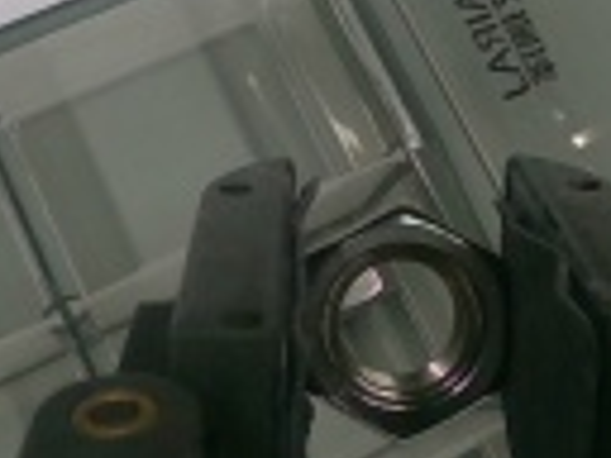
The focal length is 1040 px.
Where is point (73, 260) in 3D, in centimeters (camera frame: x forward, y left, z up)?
(21.0, 4.6, -0.6)

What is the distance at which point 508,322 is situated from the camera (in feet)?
0.298

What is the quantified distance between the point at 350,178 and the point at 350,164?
44mm

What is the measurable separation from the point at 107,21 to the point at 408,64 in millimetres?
60

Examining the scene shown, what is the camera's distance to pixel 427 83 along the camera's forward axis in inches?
8.08

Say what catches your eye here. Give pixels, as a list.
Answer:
- hex nut [398,317]

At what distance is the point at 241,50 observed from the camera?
22.2 centimetres

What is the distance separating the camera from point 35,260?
0.208 m

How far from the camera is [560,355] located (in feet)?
0.265

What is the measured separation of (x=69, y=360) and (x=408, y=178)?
0.075 metres

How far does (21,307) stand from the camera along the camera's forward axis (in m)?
0.206

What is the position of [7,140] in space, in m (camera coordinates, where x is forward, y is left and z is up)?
(0.212, 0.061, 0.018)

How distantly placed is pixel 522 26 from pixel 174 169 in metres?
0.079

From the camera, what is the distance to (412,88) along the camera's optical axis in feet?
0.638

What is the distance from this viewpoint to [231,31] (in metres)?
0.222
